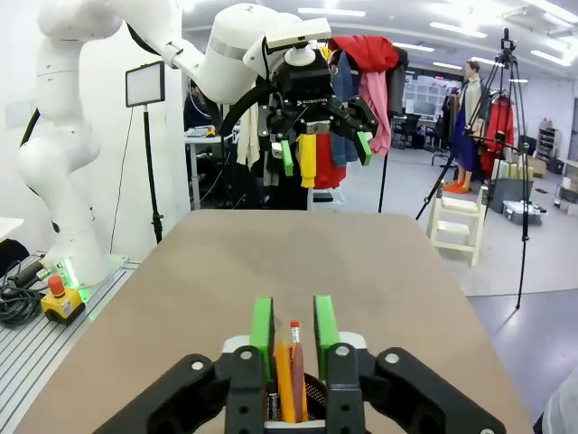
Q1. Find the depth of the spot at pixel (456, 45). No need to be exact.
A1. The distance from the camera to the spot at pixel (456, 45) is 469 cm.

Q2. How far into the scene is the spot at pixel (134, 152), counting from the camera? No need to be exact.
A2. In this image, the depth of the spot at pixel (134, 152) is roughly 165 cm.

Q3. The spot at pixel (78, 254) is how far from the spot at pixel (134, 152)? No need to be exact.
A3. The actual distance between the spot at pixel (134, 152) and the spot at pixel (78, 254) is close to 112 cm.

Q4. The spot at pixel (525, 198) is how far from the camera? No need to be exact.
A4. The camera is separated from the spot at pixel (525, 198) by 180 cm.

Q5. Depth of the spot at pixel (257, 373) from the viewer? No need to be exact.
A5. The spot at pixel (257, 373) is at a depth of 10 cm.

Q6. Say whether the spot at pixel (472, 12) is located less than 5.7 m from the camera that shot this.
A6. Yes.

